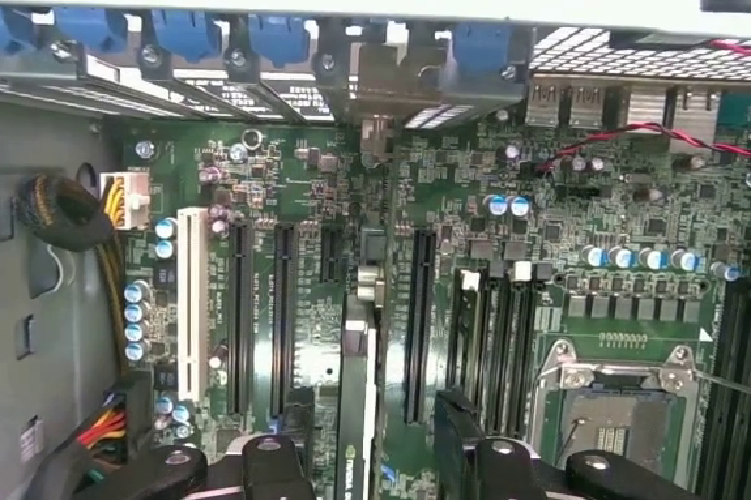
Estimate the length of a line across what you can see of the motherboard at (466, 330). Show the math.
True span ≈ 27.0 cm
Endpoints: (126, 334), (718, 328)
Span in the image = √((718 − 126)² + (334 − 328)²) = 592 px
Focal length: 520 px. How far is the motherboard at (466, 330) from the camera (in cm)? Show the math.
Depth = focal length × true span / span in the image = 520 × 27.0 / 592 = 23.7 cm
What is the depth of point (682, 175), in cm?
22.5
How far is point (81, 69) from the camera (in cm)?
11.8
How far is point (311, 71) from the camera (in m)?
0.118
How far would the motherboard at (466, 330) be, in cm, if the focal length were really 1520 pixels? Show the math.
Depth = focal length × true span / span in the image = 1520 × 27.0 / 592 = 69.3 cm
